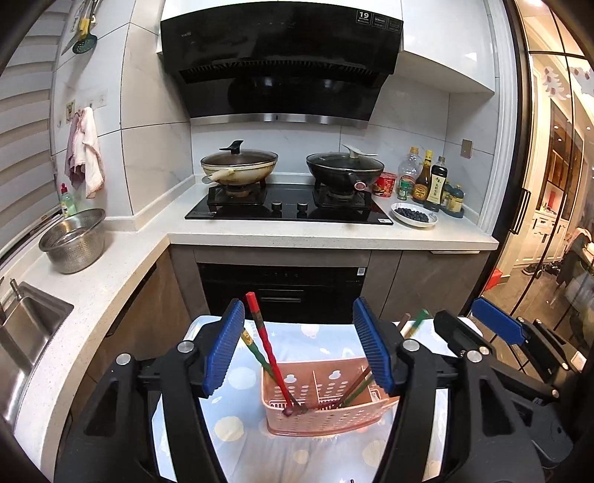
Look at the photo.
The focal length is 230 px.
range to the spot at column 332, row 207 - 0.878 meters
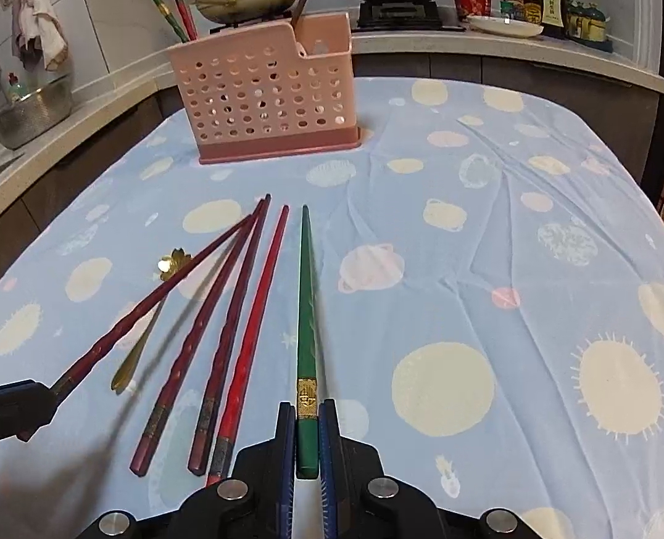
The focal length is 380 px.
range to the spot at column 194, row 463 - 0.154 meters
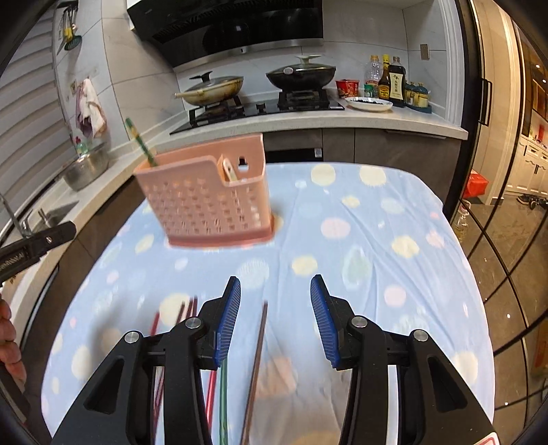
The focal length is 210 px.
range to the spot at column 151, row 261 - 0.314 meters
